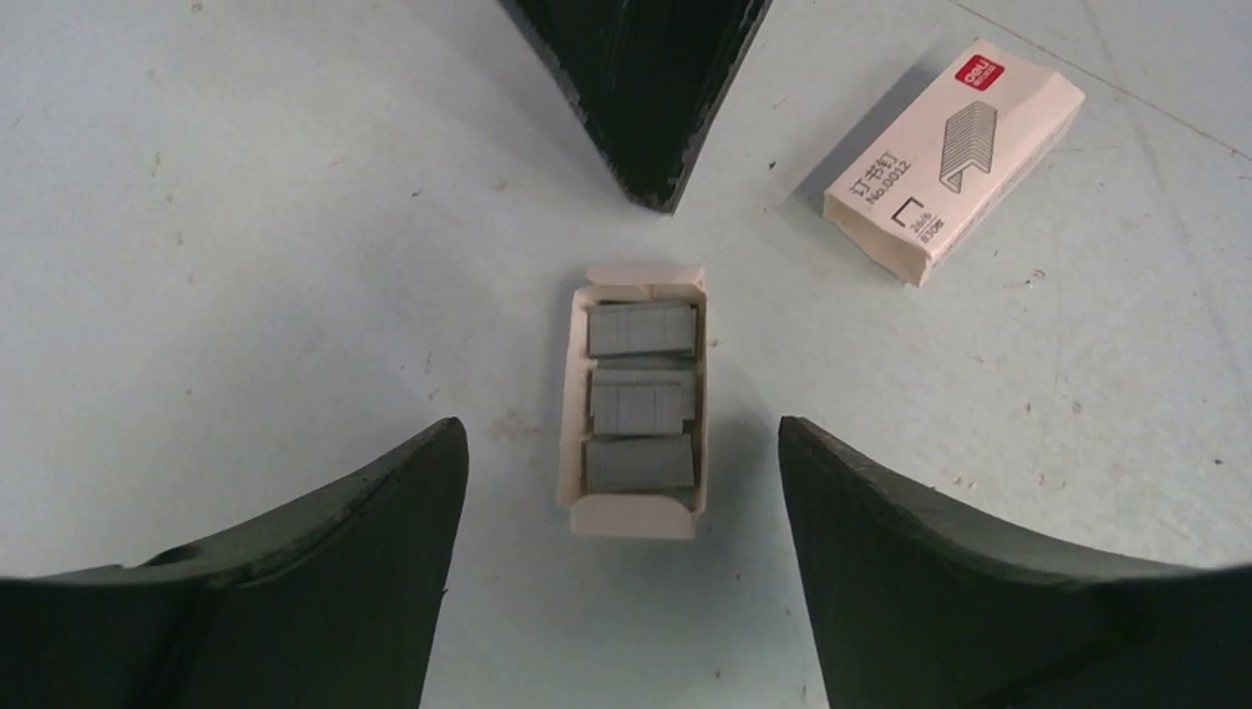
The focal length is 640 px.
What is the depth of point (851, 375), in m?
0.159
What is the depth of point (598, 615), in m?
0.156
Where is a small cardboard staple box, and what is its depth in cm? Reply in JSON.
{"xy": [992, 111], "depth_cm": 14.7}
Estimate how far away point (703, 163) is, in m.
0.177
